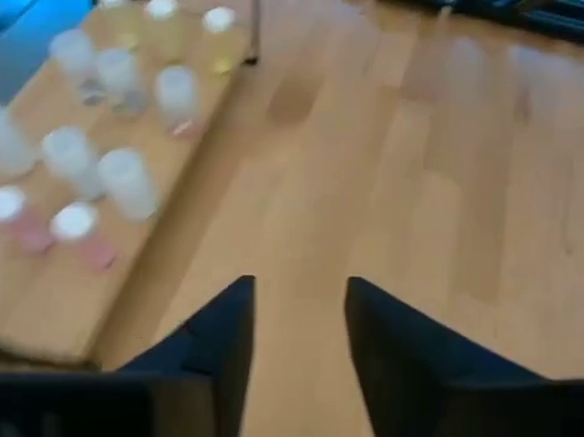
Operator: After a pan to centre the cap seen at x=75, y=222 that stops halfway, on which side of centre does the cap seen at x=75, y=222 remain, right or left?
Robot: Left
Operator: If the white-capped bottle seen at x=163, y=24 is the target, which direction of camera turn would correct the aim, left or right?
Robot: Left
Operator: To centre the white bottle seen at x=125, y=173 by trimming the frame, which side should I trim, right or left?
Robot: Right
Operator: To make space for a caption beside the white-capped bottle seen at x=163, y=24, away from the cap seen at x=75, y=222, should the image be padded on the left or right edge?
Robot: Right
